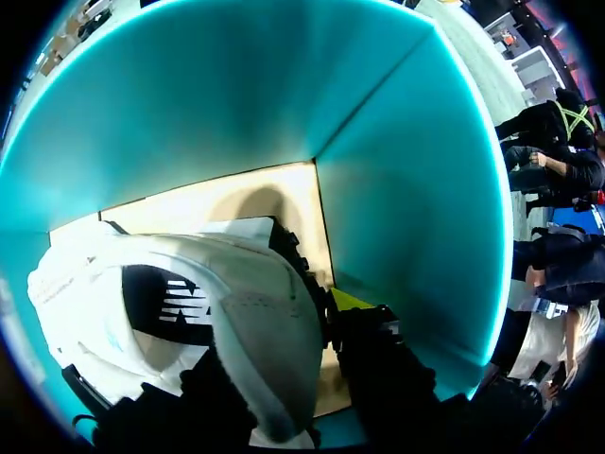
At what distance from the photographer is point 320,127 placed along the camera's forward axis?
0.093 m

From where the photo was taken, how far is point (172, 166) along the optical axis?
3.61 inches

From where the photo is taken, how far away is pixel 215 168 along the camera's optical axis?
0.117 meters

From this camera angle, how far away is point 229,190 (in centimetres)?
14.2

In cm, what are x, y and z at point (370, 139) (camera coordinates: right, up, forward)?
(2.7, 3.3, 7.8)

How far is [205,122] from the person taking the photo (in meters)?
0.064

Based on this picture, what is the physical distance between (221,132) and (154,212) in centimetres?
10.5

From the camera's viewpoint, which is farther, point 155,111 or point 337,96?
point 337,96

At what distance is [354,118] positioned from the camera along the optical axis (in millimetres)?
84

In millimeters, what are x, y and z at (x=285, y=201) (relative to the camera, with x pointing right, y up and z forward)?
(-17, 12, 152)

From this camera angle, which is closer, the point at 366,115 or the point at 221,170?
the point at 366,115

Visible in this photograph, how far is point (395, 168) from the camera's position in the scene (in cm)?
6.8

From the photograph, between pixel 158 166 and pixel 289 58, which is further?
pixel 158 166

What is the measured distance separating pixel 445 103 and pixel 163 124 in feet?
0.299

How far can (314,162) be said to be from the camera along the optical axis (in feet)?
0.509

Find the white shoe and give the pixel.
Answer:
(190, 285)

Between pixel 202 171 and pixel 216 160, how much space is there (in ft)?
0.063

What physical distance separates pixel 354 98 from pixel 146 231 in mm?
172
